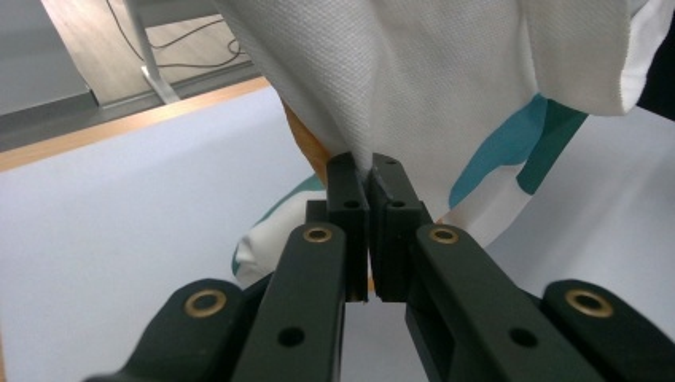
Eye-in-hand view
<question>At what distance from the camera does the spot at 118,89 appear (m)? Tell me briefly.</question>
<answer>Seen from the camera, the spot at 118,89 lies at a depth of 1.578 metres.</answer>
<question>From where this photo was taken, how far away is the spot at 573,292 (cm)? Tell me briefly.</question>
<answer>The distance between the lens and the spot at 573,292 is 6.1 centimetres.</answer>
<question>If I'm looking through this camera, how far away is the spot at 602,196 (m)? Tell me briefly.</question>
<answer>The spot at 602,196 has a depth from the camera of 0.361 metres.</answer>
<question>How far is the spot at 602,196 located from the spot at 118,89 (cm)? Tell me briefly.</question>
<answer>The real-world distance between the spot at 602,196 and the spot at 118,89 is approximately 183.3 centimetres.</answer>
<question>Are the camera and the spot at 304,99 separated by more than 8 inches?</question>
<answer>No</answer>
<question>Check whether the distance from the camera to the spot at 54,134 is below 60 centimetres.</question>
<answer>No</answer>
